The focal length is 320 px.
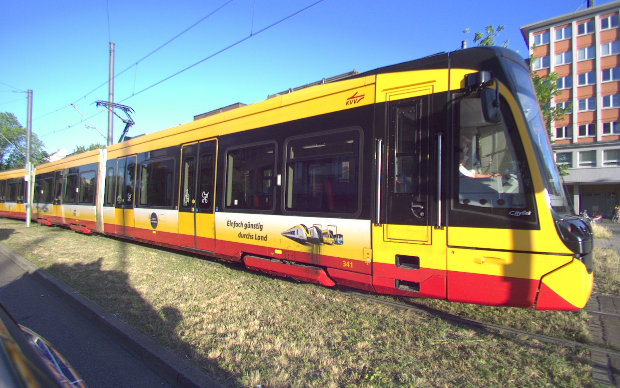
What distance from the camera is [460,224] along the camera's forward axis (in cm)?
369

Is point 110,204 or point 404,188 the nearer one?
point 404,188

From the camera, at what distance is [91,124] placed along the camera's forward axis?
787 inches

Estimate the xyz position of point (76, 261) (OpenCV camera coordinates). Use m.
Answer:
(-4.87, 1.41, 6.85)

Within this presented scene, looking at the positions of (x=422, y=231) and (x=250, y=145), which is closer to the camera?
(x=422, y=231)

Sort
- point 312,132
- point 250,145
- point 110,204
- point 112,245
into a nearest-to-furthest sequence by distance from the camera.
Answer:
point 312,132 < point 250,145 < point 112,245 < point 110,204

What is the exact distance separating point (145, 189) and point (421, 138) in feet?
26.4

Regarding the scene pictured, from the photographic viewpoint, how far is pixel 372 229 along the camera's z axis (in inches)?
168

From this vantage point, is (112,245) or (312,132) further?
(112,245)

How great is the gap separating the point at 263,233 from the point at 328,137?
6.66ft

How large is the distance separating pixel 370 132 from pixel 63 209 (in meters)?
15.1

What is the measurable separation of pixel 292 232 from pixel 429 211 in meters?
2.12

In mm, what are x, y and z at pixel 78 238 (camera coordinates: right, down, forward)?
(-8100, 1570, 11538)

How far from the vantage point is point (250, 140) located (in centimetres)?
605

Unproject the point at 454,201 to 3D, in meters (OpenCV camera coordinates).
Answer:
(1.75, 0.09, 3.78)

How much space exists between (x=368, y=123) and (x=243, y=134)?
2901 mm

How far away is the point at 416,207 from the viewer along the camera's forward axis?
3.97 m

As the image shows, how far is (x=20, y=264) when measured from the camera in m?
6.59

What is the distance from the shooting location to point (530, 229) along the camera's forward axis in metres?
3.36

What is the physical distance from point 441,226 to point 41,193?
65.6 feet

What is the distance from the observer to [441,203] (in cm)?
385

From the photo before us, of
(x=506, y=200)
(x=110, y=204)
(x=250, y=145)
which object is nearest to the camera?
(x=506, y=200)

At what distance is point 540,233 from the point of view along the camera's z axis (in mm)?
3325
